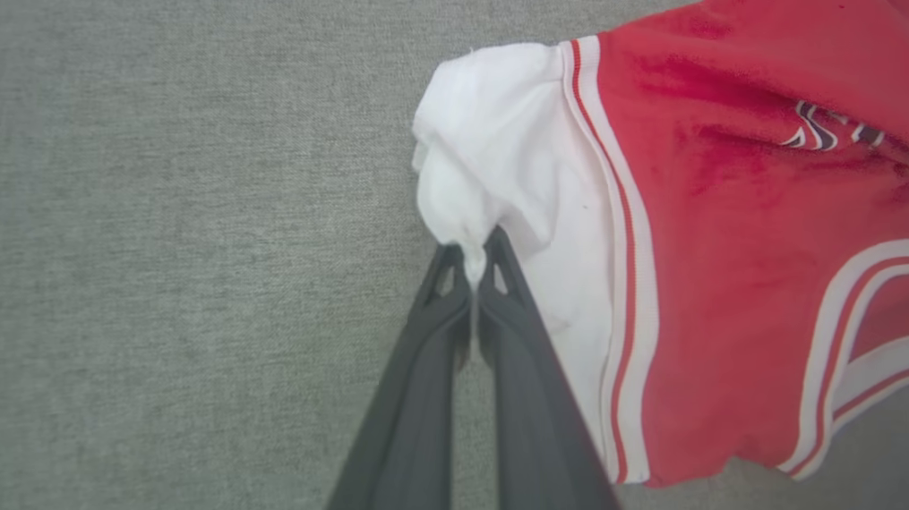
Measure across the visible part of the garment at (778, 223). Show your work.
Real span ≈ 19.6 cm
Opposite edges: (694, 3), (853, 418)
Span in the image = √((853 − 694)² + (418 − 3)²) = 444 px
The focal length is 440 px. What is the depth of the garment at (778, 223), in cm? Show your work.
Distance from the camera = focal length × real span ÷ span in the image = 440 × 19.6 ÷ 444 = 19.4 cm
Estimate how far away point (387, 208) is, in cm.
16.0
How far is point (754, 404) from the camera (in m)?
0.16
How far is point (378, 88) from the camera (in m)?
0.17
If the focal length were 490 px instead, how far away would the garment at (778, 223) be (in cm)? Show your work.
Distance from the camera = focal length × real span ÷ span in the image = 490 × 19.6 ÷ 444 = 21.6 cm
